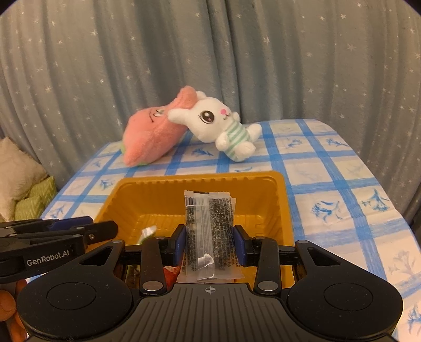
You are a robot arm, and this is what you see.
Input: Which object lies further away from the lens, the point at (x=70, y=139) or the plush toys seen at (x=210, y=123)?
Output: The point at (x=70, y=139) is deeper.
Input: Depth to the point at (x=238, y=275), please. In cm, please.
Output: I'd say 12.0 centimetres.
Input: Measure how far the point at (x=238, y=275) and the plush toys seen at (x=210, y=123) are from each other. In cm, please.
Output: Straight line: 30.7 centimetres.
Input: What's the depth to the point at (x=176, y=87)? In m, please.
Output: I'd estimate 0.660 metres.
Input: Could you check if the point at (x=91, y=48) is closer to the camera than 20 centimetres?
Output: nope
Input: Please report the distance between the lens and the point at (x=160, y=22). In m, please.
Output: Looks like 0.494 metres.
